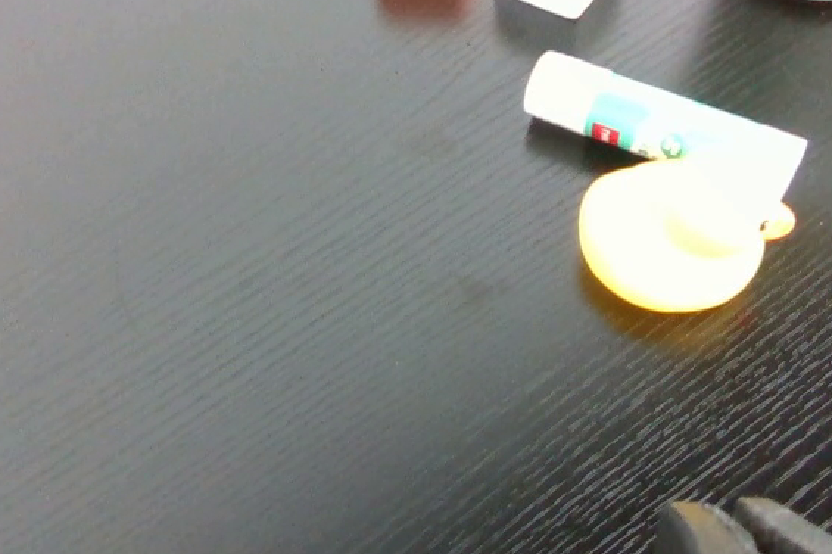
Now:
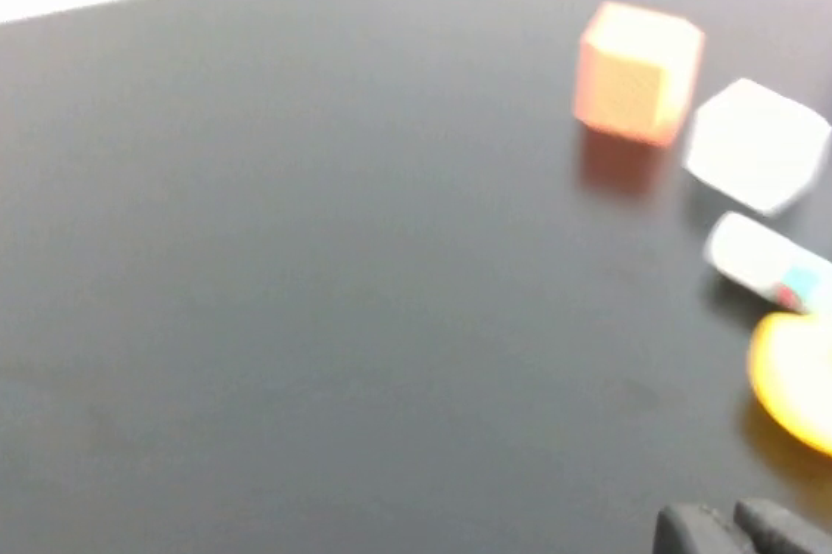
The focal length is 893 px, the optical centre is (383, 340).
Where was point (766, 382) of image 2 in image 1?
[595, 257]
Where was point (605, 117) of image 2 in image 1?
out of view
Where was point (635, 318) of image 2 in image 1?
[458, 204]
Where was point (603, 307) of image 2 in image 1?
[422, 199]
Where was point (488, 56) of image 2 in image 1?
out of view
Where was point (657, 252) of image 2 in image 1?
[470, 110]
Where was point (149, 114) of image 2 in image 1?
out of view
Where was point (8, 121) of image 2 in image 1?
out of view
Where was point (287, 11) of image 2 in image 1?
out of view
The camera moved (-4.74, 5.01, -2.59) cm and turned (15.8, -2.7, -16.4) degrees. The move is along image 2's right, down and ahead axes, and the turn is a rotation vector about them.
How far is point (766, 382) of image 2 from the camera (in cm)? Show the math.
Match in image 1: (595, 257)
Lens distortion: small
Without the rotation = (595, 257) rotated by (-15.8, 2.7, 16.4) degrees = (624, 575)
Parallax in y = 575 - 382 = 193 px
Pixels from centre = 575 - 340 = 235 px
Depth = (focal length × move down - pixels from centre × move ahead) / parallax = (893 × 5.01 - 235 × (-2.59)) / 193 = (4473.93 - (-608.65)) / 193 = 5082.58 / 193 = 26.3 cm
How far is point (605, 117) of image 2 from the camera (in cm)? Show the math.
Match in image 1: out of view, so can't triangulate
Depth by eye ≈ 37.7 cm
